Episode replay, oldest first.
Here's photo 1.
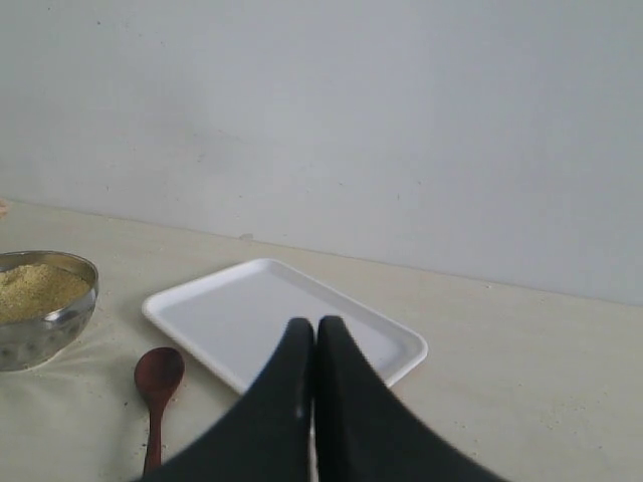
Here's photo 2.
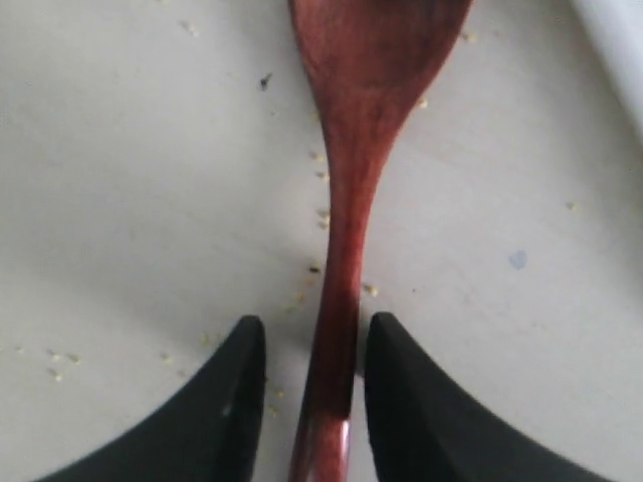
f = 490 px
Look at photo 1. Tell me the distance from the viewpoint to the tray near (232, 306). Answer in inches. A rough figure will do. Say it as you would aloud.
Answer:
Twenty-two inches.
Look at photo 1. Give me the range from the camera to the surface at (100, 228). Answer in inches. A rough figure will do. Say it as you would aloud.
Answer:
Twenty-eight inches.
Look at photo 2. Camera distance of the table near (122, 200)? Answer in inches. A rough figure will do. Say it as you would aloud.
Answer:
Five inches.
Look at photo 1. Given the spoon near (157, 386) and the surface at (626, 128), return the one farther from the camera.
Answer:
The surface at (626, 128).
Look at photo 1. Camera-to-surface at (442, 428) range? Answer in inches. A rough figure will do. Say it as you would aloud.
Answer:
Sixteen inches.
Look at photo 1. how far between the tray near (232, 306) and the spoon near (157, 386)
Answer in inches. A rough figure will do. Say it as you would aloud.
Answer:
Six inches.
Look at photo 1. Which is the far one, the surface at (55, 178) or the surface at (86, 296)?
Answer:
The surface at (55, 178).
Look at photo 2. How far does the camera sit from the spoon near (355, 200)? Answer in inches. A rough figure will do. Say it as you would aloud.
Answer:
Four inches.
